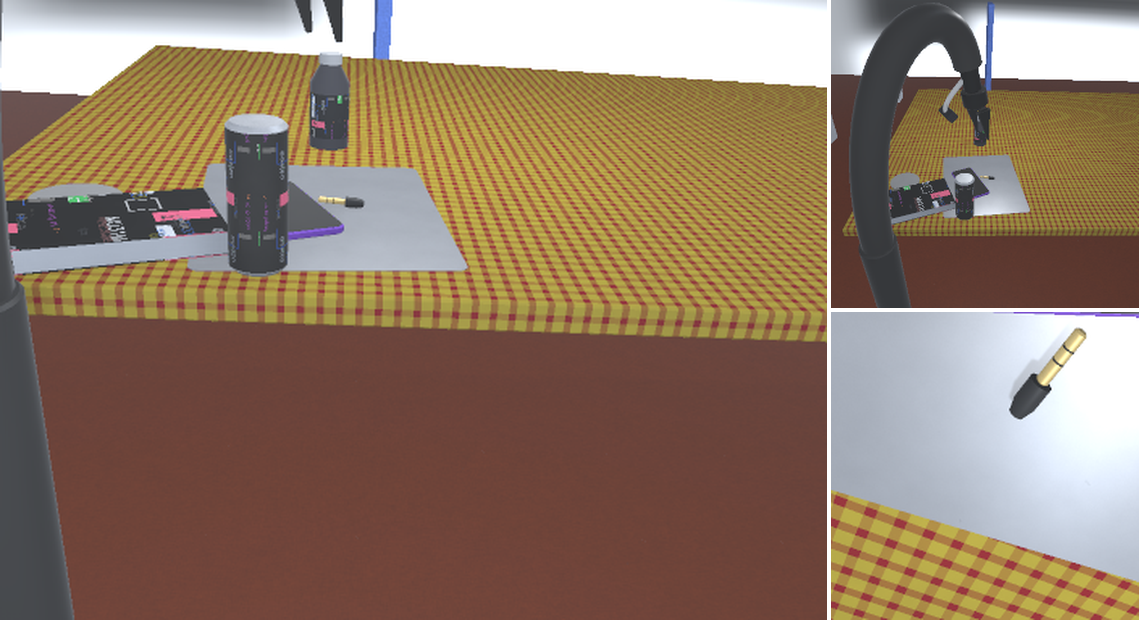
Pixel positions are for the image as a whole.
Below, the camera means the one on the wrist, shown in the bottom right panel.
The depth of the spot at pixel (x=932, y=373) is 11in.
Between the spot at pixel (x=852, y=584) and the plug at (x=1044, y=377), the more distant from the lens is the spot at pixel (x=852, y=584).
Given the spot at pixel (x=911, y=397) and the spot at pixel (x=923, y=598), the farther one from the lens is the spot at pixel (x=923, y=598).
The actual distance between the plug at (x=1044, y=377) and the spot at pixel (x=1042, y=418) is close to 1in.
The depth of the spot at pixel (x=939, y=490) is 13in.
